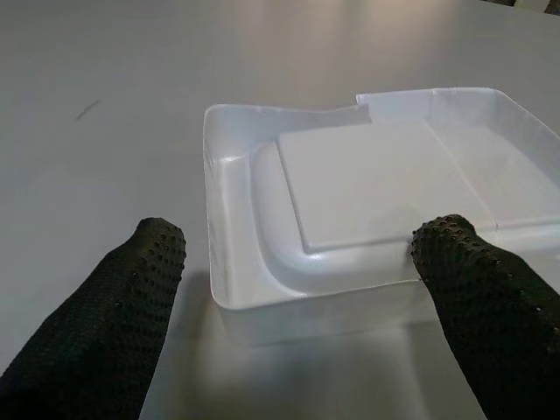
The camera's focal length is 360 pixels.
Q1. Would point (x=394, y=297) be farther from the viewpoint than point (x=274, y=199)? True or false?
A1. false

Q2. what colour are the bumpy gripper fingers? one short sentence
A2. The gripper fingers are black.

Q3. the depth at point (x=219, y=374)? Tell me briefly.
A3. The scene depth at point (x=219, y=374) is 0.102 metres.

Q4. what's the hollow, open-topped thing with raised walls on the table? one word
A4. Tray

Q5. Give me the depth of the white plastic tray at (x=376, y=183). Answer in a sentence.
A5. The range from the camera to the white plastic tray at (x=376, y=183) is 0.122 metres.

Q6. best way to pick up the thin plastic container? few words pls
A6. Grip a side wall gently

